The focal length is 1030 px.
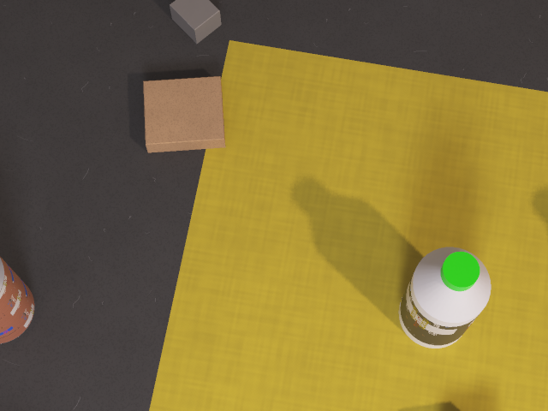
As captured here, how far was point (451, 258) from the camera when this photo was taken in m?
0.83

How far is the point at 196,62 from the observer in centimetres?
106.3

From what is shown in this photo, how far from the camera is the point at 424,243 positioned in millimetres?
998

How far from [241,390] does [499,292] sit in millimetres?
262

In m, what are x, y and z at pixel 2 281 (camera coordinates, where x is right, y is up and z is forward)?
(-0.226, -0.063, 0.865)

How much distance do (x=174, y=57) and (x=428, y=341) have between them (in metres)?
0.39

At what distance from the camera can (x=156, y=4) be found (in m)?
1.08

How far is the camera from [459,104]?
1047 mm

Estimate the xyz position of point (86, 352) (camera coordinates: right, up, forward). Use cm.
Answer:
(-17.4, -13.7, 96.6)

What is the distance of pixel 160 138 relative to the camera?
1011 millimetres

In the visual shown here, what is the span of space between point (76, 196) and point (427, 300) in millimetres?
368

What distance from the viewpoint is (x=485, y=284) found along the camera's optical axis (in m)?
0.86

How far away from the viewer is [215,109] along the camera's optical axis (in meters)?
1.02

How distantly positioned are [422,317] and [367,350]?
0.323 ft

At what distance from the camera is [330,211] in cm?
100.9

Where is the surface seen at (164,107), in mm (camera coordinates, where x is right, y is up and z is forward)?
(-108, 97, 1022)

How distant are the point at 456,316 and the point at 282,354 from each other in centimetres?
18.6

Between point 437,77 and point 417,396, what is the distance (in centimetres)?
32.7
